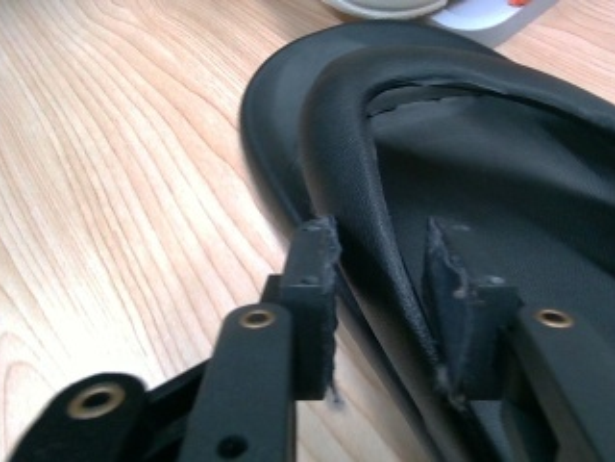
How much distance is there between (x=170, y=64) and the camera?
0.791ft

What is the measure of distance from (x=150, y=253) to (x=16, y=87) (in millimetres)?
165

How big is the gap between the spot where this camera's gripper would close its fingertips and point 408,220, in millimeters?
49

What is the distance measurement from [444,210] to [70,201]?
0.564ft

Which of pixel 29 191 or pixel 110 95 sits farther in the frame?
pixel 110 95

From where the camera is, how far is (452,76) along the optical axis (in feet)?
0.46

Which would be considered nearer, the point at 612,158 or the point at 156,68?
the point at 612,158

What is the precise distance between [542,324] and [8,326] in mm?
199

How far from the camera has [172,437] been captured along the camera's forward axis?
0.06 metres

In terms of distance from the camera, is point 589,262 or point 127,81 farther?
point 127,81

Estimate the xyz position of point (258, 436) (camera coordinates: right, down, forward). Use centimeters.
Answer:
(-0.5, 2.4, 4.9)

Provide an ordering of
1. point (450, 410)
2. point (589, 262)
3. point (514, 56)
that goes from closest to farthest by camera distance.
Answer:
point (450, 410) < point (589, 262) < point (514, 56)

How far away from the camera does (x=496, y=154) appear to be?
16.0 centimetres

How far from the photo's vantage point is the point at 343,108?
0.12 meters

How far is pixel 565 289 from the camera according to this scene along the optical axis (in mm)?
125

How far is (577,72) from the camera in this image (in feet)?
0.57

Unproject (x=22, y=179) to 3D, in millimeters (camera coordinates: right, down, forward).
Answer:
(-142, -26, 222)

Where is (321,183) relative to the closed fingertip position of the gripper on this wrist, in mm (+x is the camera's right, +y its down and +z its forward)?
(-15, -19, 1)

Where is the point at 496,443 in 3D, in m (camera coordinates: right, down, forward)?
(0.037, 0.041, 0.077)

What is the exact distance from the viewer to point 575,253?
0.438 ft

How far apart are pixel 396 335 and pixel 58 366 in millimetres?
139

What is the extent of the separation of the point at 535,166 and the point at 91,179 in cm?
20.0

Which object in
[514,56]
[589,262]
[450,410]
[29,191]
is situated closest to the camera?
[450,410]

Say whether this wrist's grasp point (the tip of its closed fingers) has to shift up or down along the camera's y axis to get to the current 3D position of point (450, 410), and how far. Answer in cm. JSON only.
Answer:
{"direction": "down", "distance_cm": 3.0}

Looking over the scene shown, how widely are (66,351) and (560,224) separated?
190 mm

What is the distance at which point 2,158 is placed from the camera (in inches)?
9.23

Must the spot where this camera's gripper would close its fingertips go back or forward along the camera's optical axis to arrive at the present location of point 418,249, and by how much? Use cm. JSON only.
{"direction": "forward", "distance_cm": 3.3}
